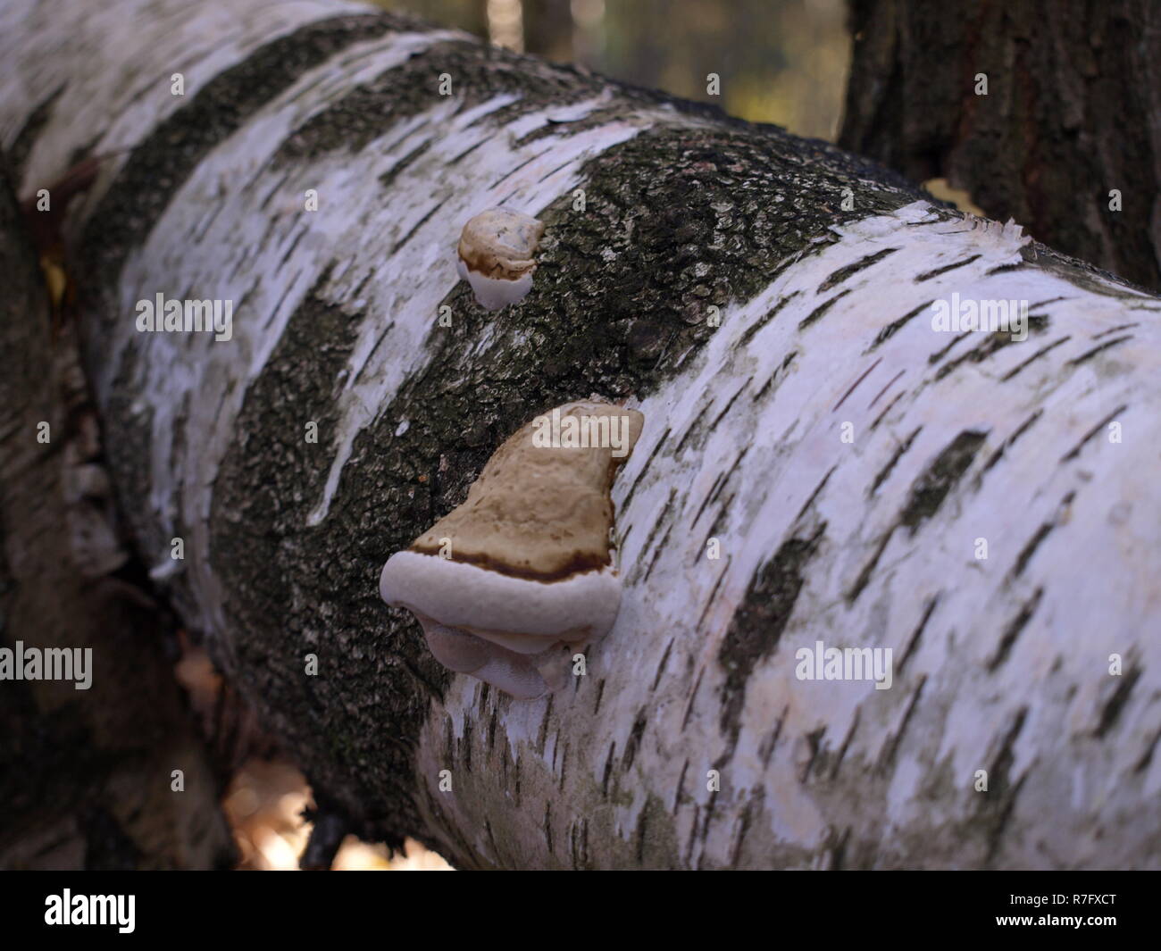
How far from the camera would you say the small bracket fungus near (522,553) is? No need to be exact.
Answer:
Around 40 centimetres.
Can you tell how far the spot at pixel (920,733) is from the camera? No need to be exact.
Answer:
It's 36 centimetres away.
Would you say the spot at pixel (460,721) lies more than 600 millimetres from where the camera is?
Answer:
No.
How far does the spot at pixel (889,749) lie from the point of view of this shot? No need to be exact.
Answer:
About 36 centimetres from the camera.
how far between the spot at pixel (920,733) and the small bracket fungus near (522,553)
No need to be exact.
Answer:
It comes to 13 centimetres.
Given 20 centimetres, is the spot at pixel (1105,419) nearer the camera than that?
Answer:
No.
